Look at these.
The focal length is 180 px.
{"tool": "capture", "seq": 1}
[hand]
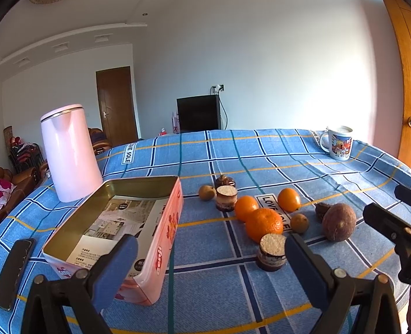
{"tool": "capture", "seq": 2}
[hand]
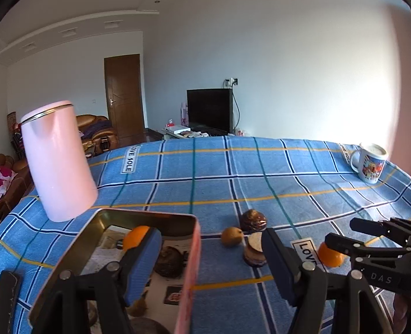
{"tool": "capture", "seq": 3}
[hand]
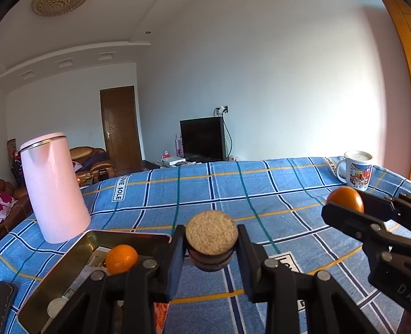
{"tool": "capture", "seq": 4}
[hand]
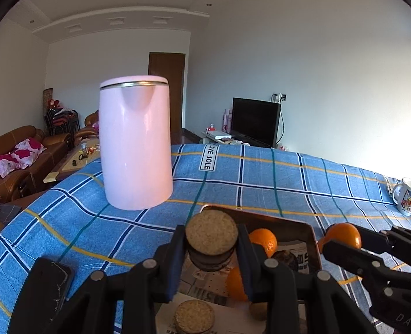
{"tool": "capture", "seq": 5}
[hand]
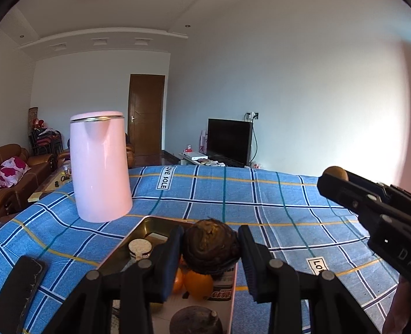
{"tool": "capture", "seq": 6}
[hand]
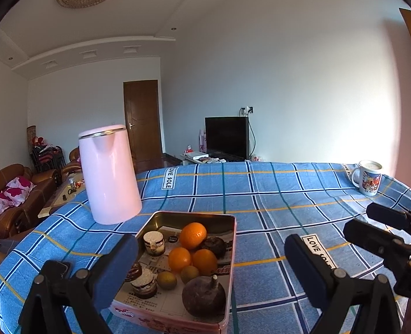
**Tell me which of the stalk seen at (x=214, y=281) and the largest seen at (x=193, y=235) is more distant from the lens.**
the largest

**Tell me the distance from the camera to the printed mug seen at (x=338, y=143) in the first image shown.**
0.425 m

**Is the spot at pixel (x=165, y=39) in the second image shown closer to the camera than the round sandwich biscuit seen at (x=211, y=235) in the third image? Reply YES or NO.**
NO

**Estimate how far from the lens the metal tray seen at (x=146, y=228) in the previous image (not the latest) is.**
0.267 m

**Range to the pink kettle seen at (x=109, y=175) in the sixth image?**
0.338 m

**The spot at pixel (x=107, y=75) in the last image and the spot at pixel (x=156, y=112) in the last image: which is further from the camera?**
the spot at pixel (x=156, y=112) in the last image

